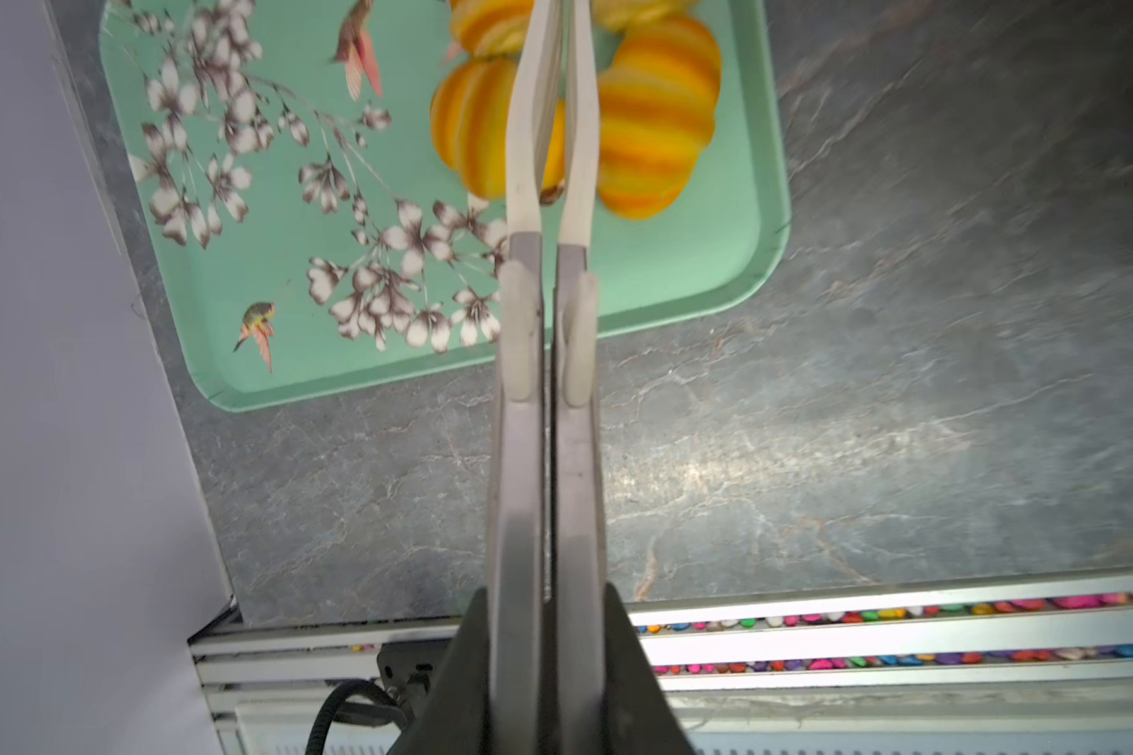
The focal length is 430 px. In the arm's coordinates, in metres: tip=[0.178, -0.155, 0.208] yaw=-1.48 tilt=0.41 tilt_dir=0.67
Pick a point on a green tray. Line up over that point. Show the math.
Green tray: at (680, 264)
Where the gripper would land: (598, 413)
Offset right in the image ≈ 0.048 m
Offset up in the image ≈ 0.090 m
Image right, in the arm's axes = (cos(yaw), sin(yaw)) = (cos(-1.48), sin(-1.48)) = (0.091, -0.996)
Image up, in the arm's axes = (-sin(yaw), cos(yaw)) = (0.996, 0.091)
Move = offset right × image right + offset up × image up = 0.048 × (0.091, -0.996) + 0.090 × (0.996, 0.091) = (0.094, -0.040) m
New position = tip + move = (0.178, -0.155) + (0.094, -0.040) = (0.272, -0.195) m
Length of the move = √(0.094² + (-0.040)²) = 0.102 m
Lined up before the move (within 0.02 m)? 0.102 ≥ 0.02, so no
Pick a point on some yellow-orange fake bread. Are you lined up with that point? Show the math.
Yellow-orange fake bread: at (474, 23)
Where the gripper would land: (598, 413)
Offset right in the image ≈ -0.069 m
Offset up in the image ≈ 0.213 m
Image right, in the arm's axes = (cos(yaw), sin(yaw)) = (cos(-1.48), sin(-1.48)) = (0.091, -0.996)
Image up, in the arm's axes = (-sin(yaw), cos(yaw)) = (0.996, 0.091)
Move = offset right × image right + offset up × image up = -0.069 × (0.091, -0.996) + 0.213 × (0.996, 0.091) = (0.206, 0.088) m
New position = tip + move = (0.178, -0.155) + (0.206, 0.088) = (0.384, -0.067) m
Length of the move = √(0.206² + 0.088²) = 0.224 m
Lined up (within 0.02 m)? 0.224 ≥ 0.02, so no
